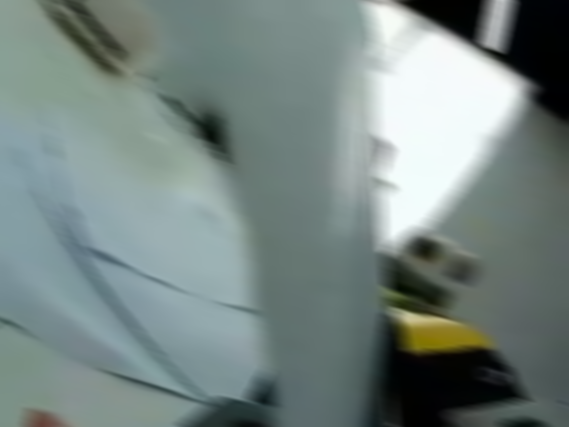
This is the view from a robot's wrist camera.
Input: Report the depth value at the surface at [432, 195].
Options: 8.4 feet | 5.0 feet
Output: 8.4 feet
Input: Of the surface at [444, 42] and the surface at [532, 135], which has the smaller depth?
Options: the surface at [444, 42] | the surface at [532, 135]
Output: the surface at [532, 135]
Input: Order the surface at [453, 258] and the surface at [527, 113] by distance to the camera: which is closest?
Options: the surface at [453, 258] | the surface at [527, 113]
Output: the surface at [453, 258]
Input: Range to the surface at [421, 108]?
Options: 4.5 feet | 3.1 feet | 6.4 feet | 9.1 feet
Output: 9.1 feet
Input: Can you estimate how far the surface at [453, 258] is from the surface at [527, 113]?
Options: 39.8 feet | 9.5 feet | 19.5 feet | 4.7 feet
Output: 9.5 feet
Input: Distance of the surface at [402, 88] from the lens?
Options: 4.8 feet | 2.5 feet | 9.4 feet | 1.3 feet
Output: 9.4 feet
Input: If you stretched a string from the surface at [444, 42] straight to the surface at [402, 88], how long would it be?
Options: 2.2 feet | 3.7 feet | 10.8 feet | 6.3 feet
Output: 2.2 feet
